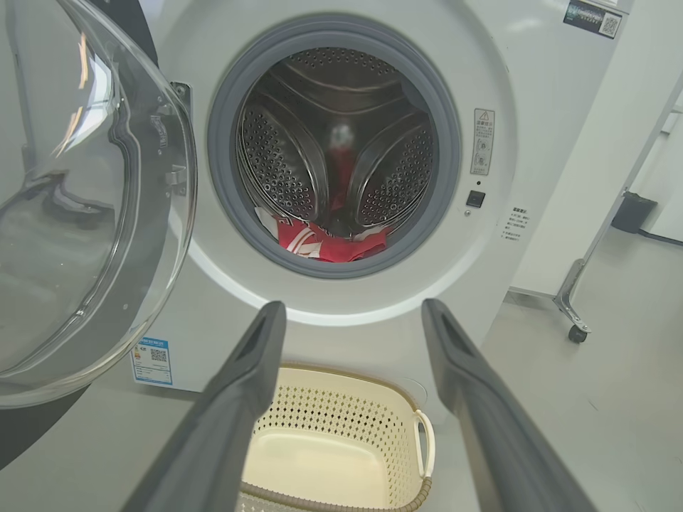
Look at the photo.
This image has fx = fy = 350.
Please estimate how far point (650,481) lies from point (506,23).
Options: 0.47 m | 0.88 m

0.88 m

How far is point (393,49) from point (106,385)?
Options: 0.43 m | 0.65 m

0.65 m

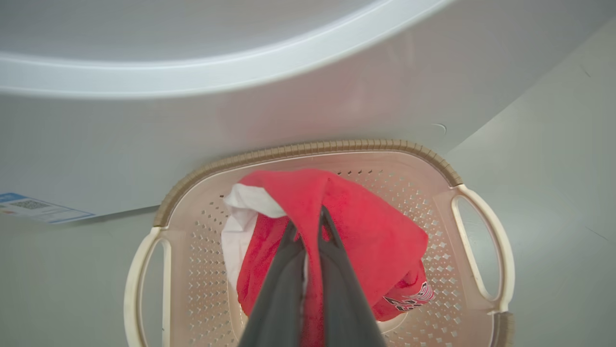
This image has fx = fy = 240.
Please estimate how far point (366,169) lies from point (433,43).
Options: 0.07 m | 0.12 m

0.12 m

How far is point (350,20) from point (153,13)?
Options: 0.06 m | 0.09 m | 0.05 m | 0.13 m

0.09 m

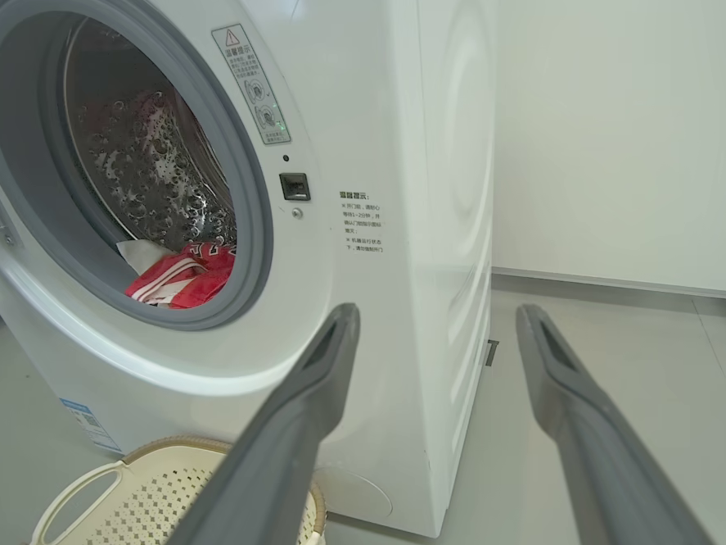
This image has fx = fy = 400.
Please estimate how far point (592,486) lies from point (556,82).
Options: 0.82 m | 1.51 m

0.82 m

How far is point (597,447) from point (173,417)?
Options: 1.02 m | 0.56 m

0.56 m

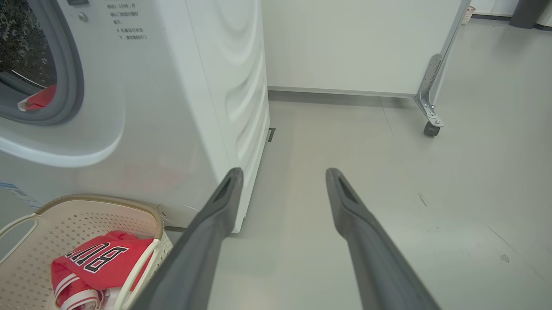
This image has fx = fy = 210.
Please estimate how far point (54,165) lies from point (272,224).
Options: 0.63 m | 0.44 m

0.44 m

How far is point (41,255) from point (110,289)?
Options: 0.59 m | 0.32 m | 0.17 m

0.17 m

